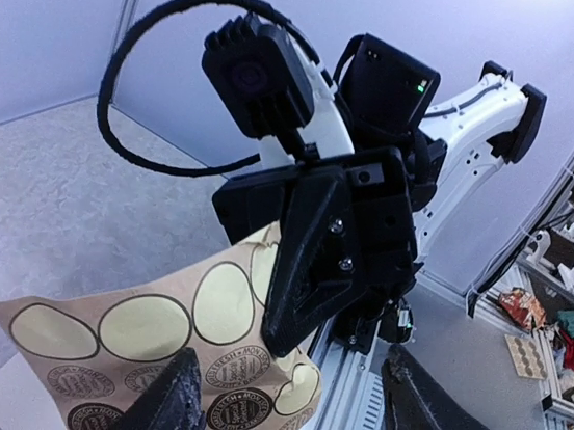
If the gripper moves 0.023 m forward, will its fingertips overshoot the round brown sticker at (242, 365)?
yes
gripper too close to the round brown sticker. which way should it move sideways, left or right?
right
